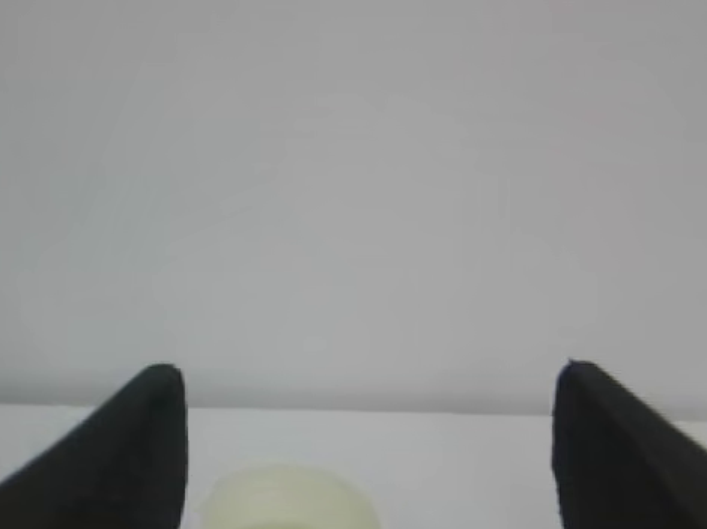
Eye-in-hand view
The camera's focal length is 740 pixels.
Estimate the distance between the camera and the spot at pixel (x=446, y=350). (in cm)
~64.4 centimeters
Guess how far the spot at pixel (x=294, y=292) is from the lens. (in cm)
~59.8 centimeters
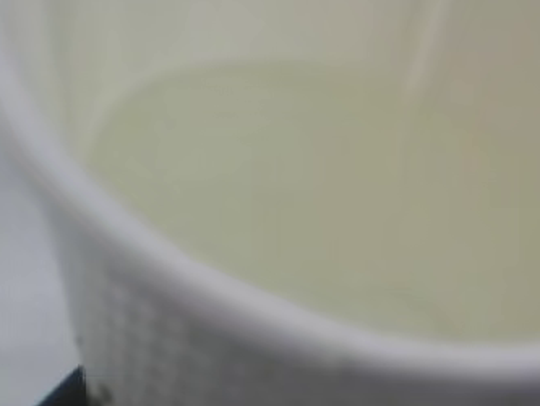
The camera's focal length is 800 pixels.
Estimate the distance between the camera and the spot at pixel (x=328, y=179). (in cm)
~13.1 centimeters
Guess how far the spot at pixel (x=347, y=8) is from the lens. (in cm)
~11.4 centimeters
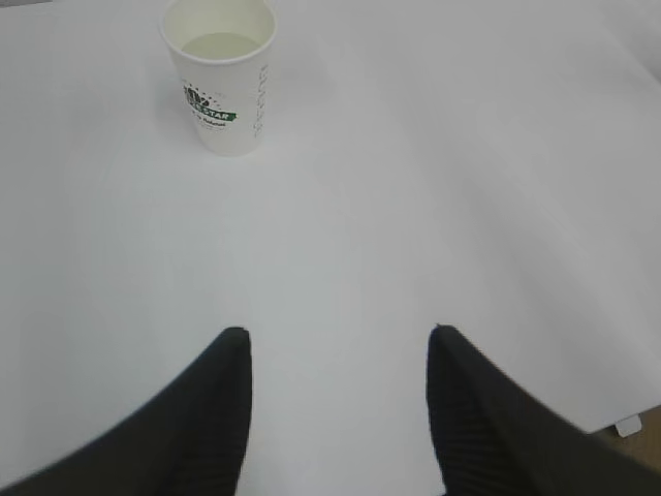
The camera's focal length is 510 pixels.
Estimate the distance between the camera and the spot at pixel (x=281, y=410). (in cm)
~34.8 centimeters
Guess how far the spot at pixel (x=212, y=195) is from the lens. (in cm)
~44.3 centimeters
